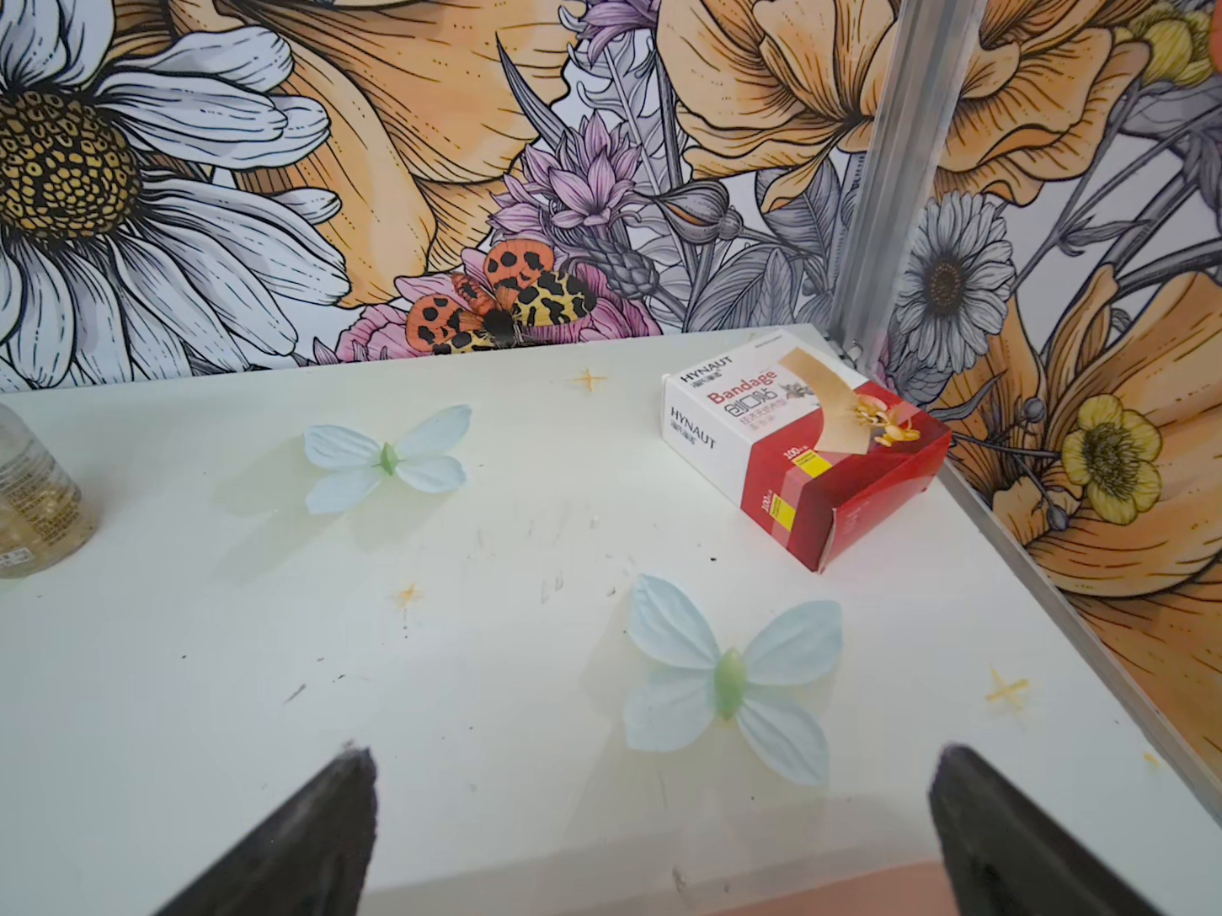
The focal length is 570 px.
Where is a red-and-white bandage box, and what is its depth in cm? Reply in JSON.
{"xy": [806, 441], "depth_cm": 30.2}
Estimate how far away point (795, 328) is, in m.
0.485
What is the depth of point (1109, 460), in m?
0.316
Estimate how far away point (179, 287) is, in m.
0.409
